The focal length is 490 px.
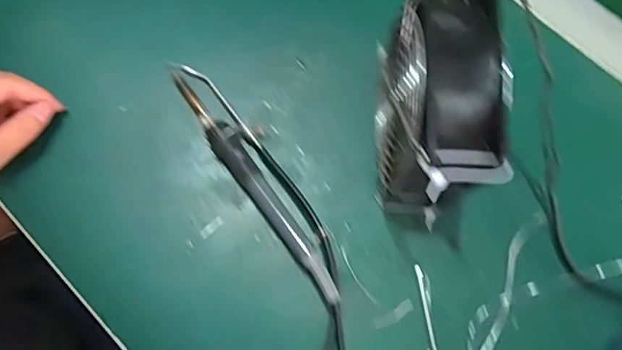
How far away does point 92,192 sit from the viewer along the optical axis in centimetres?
35.9

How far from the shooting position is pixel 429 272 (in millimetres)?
355

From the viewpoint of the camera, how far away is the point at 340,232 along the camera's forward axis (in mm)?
356

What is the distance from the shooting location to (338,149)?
370 mm

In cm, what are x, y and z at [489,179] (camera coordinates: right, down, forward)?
(9.0, 0.2, 25.9)

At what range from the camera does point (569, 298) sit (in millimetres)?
351

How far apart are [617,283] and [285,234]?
22.2 cm

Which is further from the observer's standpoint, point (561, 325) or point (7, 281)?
point (7, 281)

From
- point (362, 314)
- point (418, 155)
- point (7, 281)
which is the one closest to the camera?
point (418, 155)

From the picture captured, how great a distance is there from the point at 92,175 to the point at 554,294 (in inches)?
13.46

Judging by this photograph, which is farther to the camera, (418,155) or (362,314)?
(362,314)

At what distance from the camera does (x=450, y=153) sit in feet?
0.842

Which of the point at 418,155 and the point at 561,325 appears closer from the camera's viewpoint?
the point at 418,155

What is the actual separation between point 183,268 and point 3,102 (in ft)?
0.570

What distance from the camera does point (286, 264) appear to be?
1.142 feet

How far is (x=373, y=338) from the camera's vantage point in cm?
34.0

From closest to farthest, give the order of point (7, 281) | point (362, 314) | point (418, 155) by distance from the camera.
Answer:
point (418, 155) → point (362, 314) → point (7, 281)

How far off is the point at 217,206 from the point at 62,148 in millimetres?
132

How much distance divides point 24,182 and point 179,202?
119 mm

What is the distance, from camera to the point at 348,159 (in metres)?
0.369

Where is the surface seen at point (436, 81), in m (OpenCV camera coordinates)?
(0.066, -0.050, 0.268)

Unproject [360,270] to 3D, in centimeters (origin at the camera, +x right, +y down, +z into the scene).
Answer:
(3.4, 6.7, 35.2)

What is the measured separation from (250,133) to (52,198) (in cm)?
15.7
